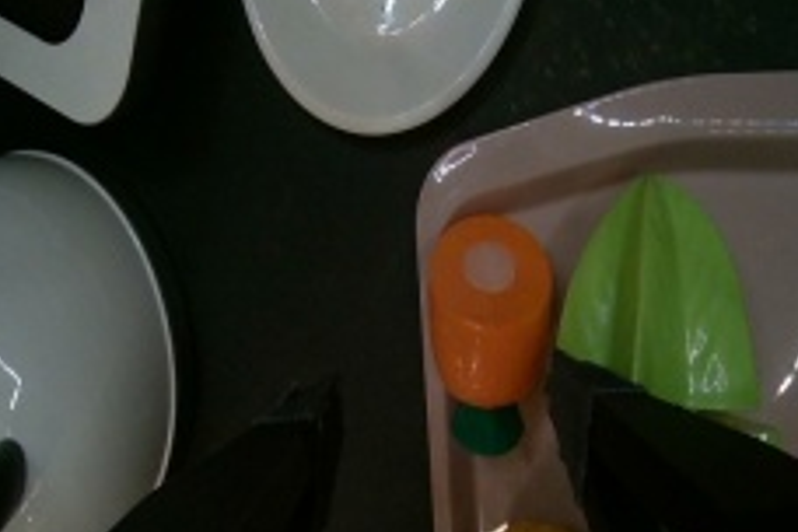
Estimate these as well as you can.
The width of the carrot @ <495, 313> is 0.03 m.
The distance of the tray @ <775, 145> from the carrot @ <495, 313> is about 0.08 m.
